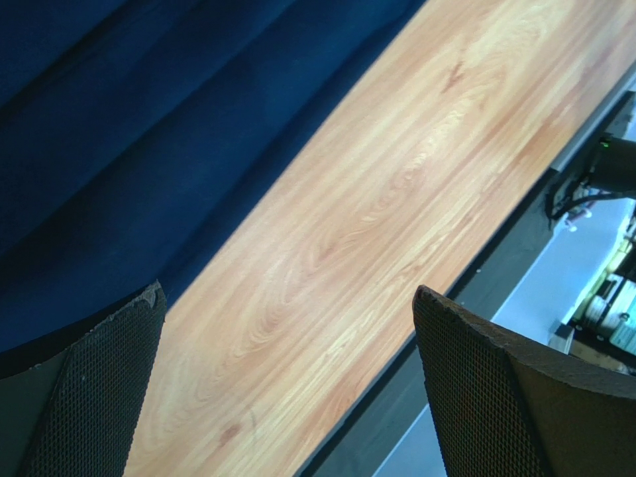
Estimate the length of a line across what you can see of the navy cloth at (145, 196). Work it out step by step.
Real span ≈ 9.6 cm
Edges: (40, 73), (203, 265)
Apparent span = √((203 − 40)² + (265 − 73)²) = 252 px
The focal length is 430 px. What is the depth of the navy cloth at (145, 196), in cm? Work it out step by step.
Depth = focal length × real span / apparent span = 430 × 9.6 / 252 = 16.4 cm
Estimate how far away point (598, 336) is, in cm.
349.1
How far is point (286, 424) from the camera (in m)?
0.305
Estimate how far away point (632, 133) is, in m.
0.618
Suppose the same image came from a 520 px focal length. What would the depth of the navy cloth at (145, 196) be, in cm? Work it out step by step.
Depth = focal length × real span / apparent span = 520 × 9.6 / 252 = 19.8 cm
